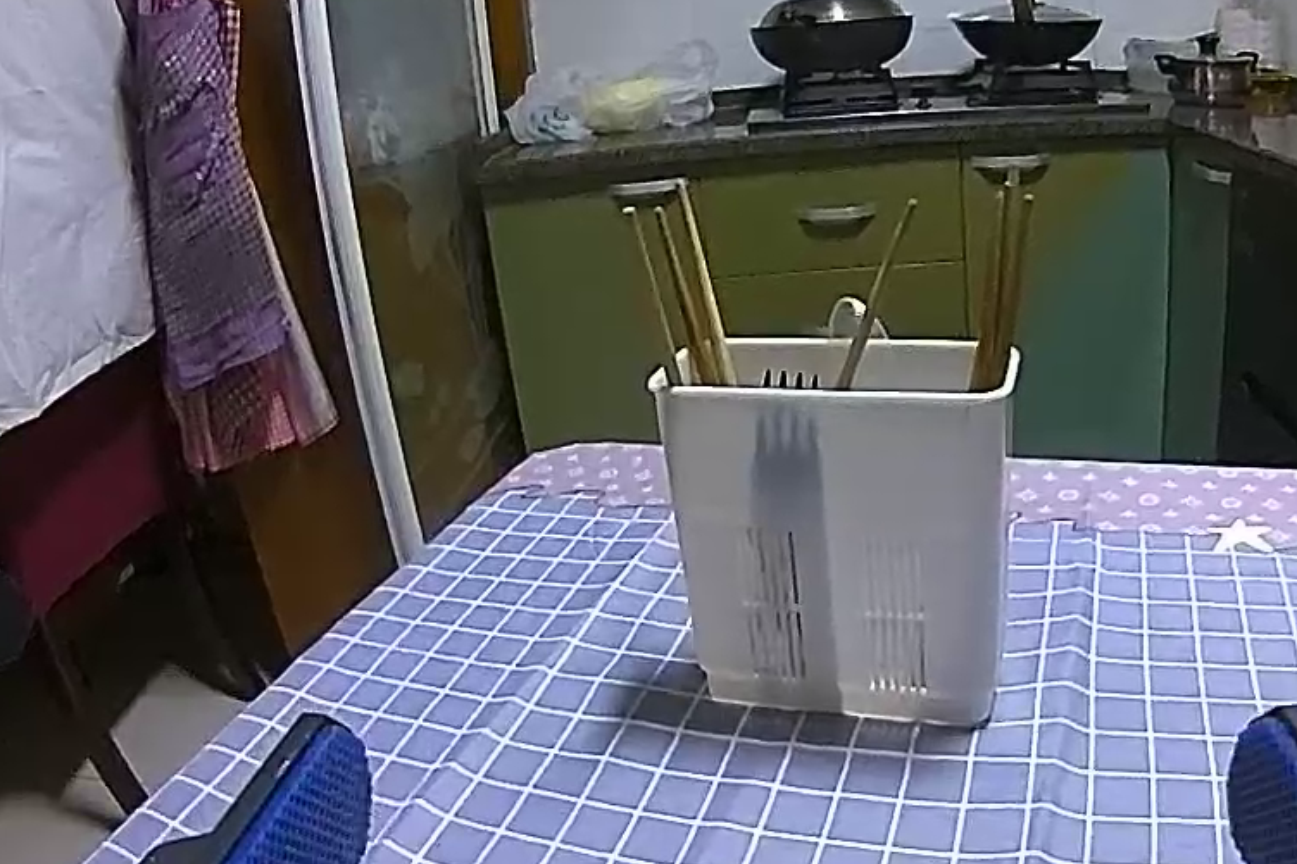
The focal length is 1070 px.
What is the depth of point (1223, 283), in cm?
165.0
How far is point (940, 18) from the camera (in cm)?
224.6
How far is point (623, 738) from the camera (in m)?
0.465
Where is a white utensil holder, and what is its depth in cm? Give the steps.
Pixel: (839, 516)
Edge pixels: (674, 516), (1005, 535)
Size in the image = sqrt((1005 - 674)^2 + (535 - 516)^2) = 332 px
Real size ≈ 13.8 cm
Depth = focal length * real size / size in the image = 1070 * 13.8 / 332 = 44.5 cm
